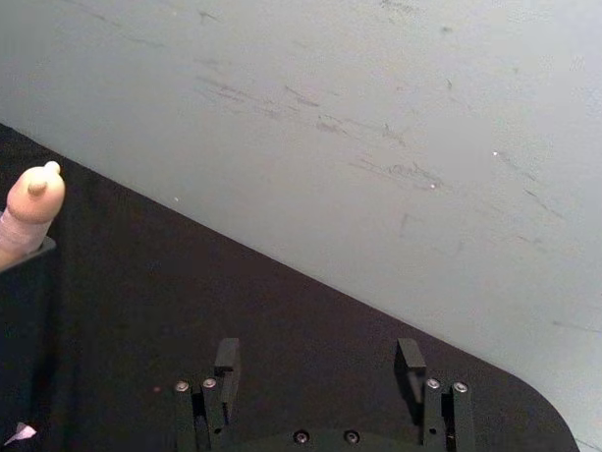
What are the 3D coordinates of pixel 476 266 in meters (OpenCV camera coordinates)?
(0.182, 0.042, 0.400)

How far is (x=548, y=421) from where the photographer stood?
1.225 feet

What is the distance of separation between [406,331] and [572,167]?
22.3 centimetres

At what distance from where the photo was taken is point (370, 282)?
1.435 feet

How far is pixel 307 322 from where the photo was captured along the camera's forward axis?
0.375m

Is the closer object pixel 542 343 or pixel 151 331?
pixel 151 331

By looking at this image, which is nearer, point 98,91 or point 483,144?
point 483,144

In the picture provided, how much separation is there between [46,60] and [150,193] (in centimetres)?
19.5

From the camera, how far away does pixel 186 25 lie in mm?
394

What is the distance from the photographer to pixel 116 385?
258 mm

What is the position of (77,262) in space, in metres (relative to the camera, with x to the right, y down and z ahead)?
(-0.195, 0.032, 0.334)

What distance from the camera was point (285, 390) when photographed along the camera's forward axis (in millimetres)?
302

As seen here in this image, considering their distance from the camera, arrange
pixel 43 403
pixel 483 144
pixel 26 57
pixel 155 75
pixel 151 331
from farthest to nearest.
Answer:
pixel 26 57, pixel 155 75, pixel 483 144, pixel 151 331, pixel 43 403

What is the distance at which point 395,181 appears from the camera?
0.391m

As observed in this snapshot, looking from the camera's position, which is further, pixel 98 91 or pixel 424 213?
pixel 98 91

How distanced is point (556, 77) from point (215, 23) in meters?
0.317

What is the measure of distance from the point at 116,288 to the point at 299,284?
0.182 meters

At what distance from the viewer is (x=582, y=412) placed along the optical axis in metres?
0.427

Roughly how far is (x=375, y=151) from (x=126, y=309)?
0.269m

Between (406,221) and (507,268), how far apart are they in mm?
112

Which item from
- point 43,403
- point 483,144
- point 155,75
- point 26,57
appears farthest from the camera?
point 26,57

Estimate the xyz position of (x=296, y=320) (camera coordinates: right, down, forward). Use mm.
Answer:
(-5, 91, 371)

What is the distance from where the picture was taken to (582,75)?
1.047 feet
